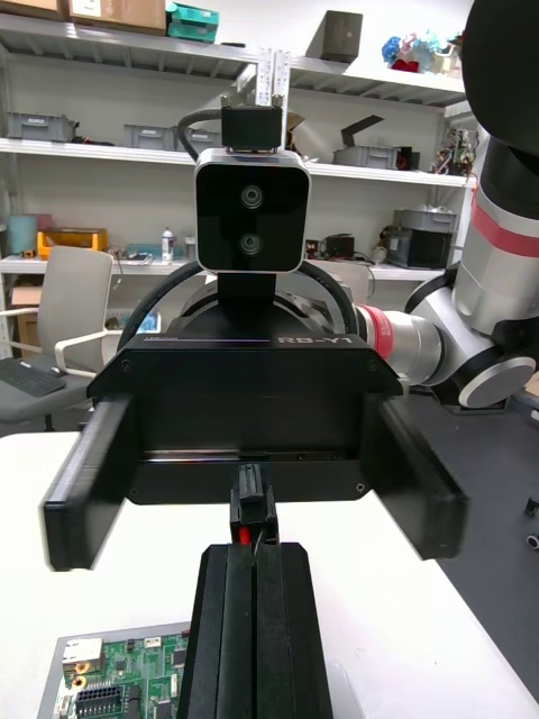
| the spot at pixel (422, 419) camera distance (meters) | 2.656 |
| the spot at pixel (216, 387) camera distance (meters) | 0.170 |
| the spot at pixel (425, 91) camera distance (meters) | 2.564 |
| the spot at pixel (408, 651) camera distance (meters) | 0.501 |
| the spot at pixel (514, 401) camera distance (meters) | 2.871 |
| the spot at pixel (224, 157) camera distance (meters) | 0.162 |
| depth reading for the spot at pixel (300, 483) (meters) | 0.186 |
